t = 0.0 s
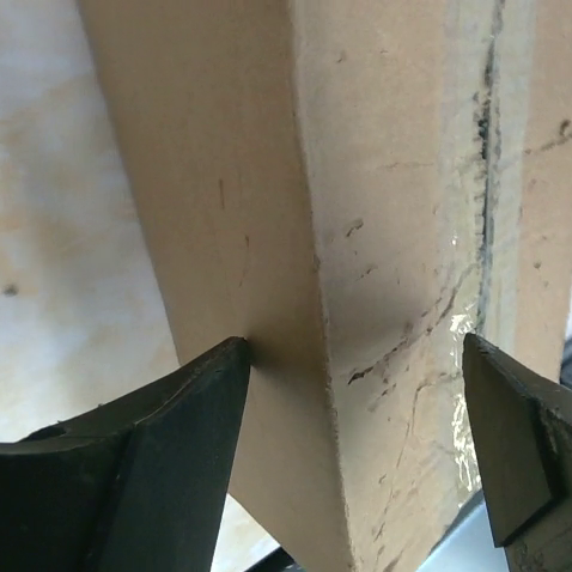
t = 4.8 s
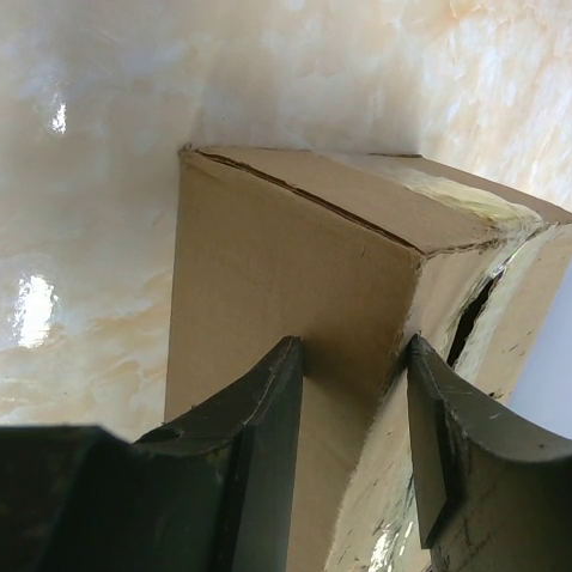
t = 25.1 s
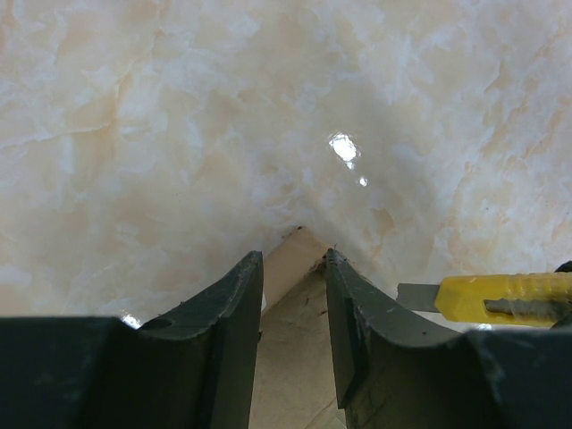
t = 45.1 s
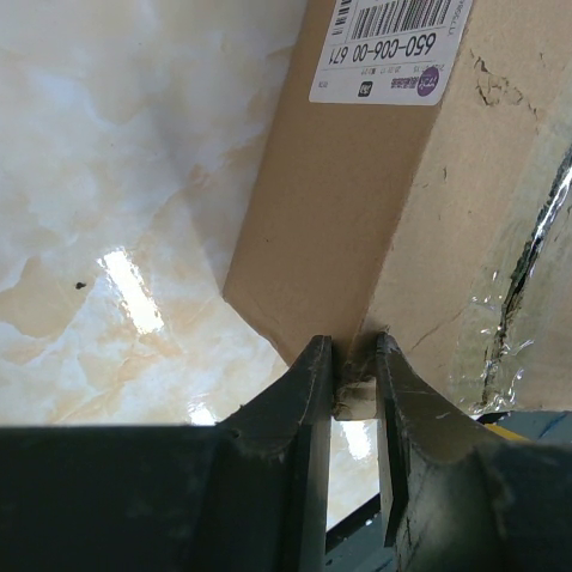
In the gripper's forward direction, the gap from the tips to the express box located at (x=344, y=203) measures 4 centimeters.
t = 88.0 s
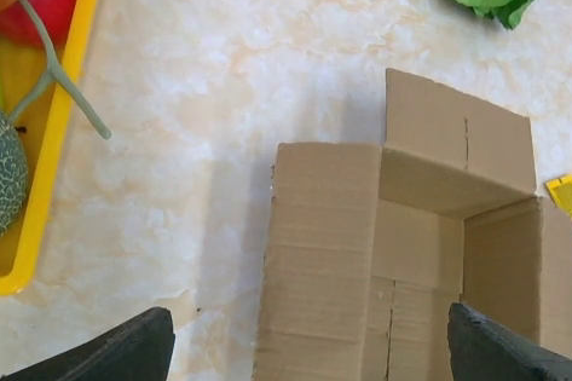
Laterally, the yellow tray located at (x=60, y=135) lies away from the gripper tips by 17 centimeters to the left.
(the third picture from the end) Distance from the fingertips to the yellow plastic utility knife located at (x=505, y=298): 8 centimeters.
